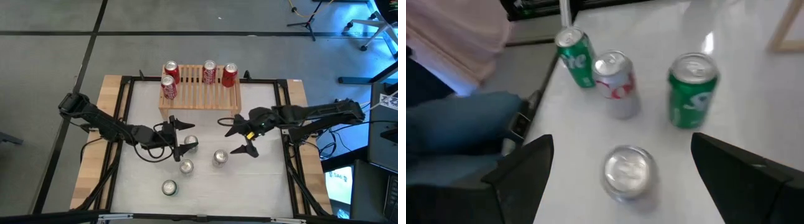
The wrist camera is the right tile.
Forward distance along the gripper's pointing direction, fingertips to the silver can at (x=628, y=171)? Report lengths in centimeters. 7.9 cm more.
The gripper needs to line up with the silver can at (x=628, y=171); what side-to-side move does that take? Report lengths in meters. For the silver can at (x=628, y=171): 0.015 m right.
